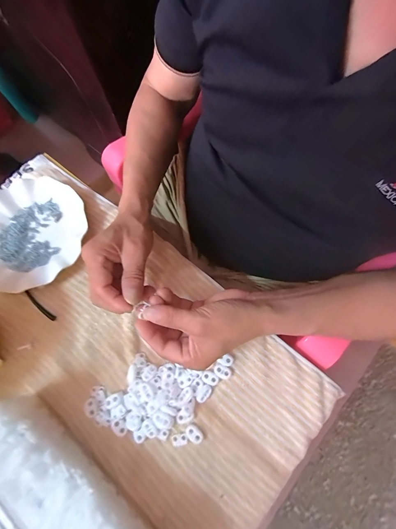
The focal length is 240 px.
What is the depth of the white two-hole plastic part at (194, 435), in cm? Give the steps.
Endpoints: (187, 426), (200, 442)
Physical size ≈ 2.6 cm
Size in the image = √((200 - 187)² + (442 - 426)²) = 21 px
Depth = focal length · physical size / size in the image = 240 · 2.6 / 21 = 29.7 cm
